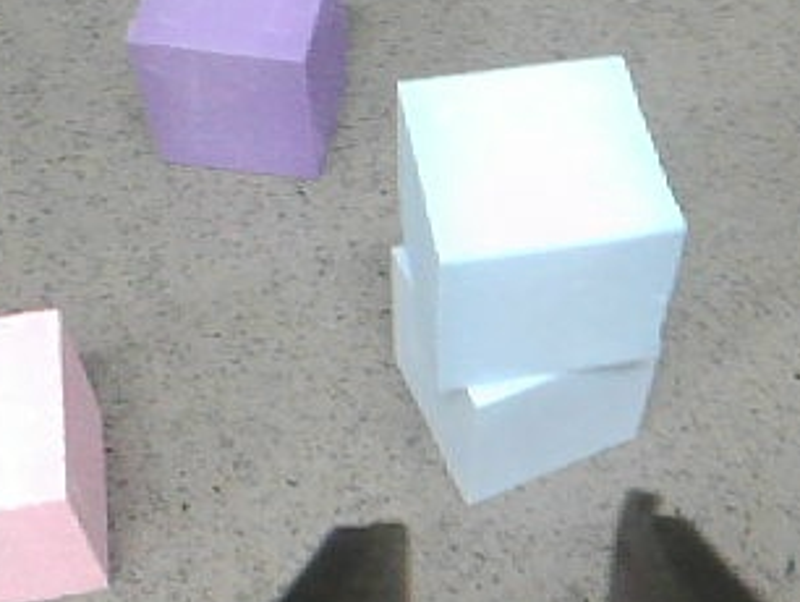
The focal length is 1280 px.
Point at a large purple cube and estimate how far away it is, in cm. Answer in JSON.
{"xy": [239, 24], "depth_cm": 42.3}
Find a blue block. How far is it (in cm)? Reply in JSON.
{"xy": [542, 226], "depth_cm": 30.3}
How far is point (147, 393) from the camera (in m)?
0.411
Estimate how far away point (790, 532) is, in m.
0.393
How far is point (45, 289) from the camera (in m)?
0.432
